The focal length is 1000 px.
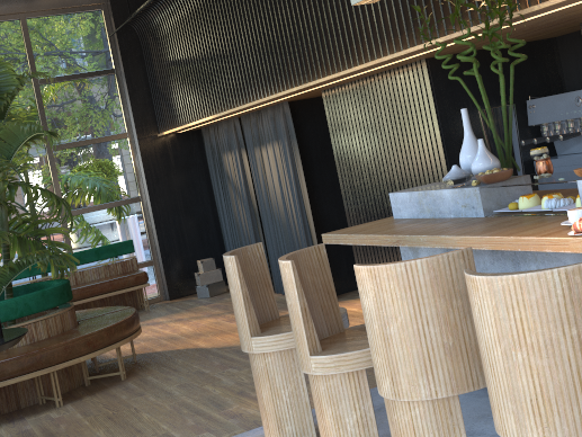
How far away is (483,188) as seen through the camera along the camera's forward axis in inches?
190

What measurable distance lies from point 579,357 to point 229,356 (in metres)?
5.99

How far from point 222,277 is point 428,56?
19.3 feet

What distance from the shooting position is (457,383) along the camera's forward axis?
3.42 meters

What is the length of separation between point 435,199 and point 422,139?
7.74ft

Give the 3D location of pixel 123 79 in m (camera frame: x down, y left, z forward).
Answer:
(-1.74, 2.07, 12.82)

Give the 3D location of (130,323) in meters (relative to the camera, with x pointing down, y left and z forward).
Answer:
(0.84, 1.28, 8.57)

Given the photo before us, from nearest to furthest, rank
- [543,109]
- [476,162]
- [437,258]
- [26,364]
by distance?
[437,258] < [476,162] < [543,109] < [26,364]

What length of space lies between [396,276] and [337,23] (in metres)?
4.34

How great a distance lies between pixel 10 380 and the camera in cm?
779

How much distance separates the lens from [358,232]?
17.9 ft

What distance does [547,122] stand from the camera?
7.21 m

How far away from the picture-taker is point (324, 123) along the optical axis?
10292 millimetres

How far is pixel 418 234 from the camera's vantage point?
15.5 feet

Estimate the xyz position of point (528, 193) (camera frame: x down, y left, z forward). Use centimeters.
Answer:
(-11, -107, 446)

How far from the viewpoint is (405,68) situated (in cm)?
760

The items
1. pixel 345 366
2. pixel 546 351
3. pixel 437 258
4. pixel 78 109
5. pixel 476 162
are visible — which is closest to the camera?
pixel 546 351

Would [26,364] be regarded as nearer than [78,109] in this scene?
Yes

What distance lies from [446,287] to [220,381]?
14.5 ft

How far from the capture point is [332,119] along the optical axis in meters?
9.10

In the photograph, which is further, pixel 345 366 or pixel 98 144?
pixel 98 144

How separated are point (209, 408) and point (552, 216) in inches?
129

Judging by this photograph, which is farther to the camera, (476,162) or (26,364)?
(26,364)
